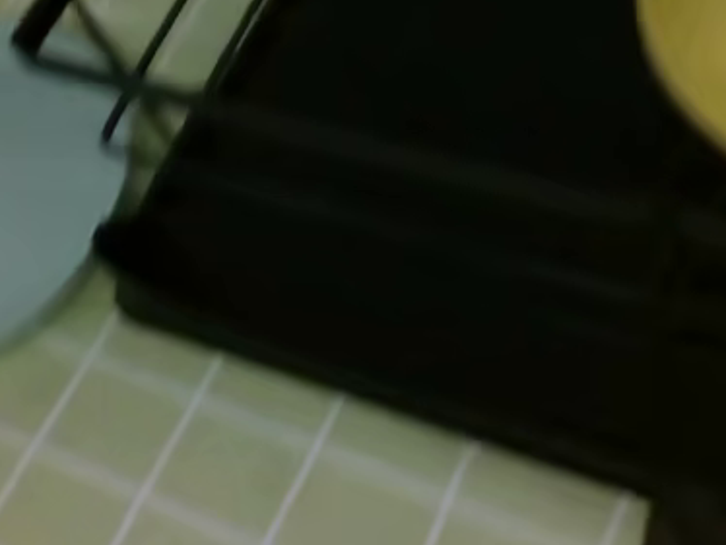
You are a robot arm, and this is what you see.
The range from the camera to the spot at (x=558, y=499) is 372 mm.
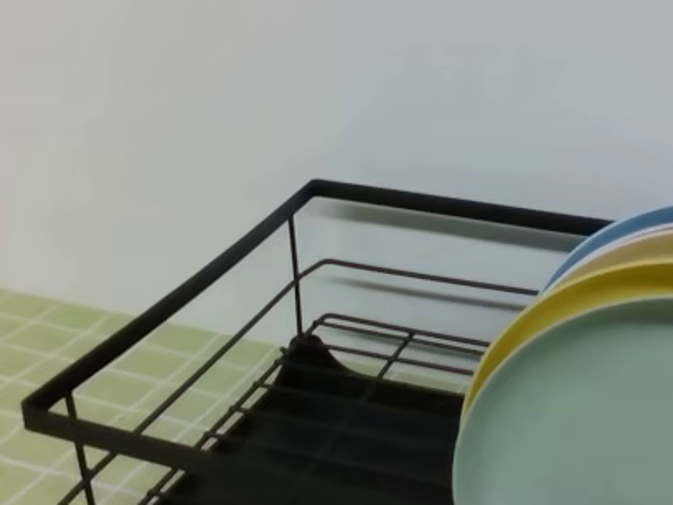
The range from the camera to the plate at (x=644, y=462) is 388 mm.
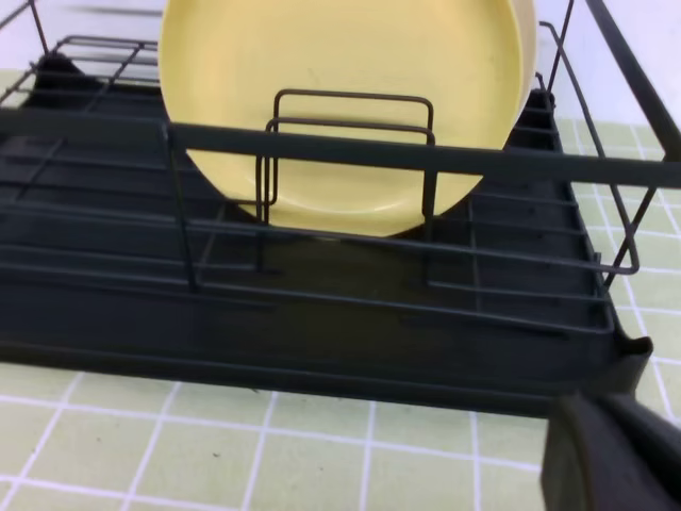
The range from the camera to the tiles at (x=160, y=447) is 284 mm.
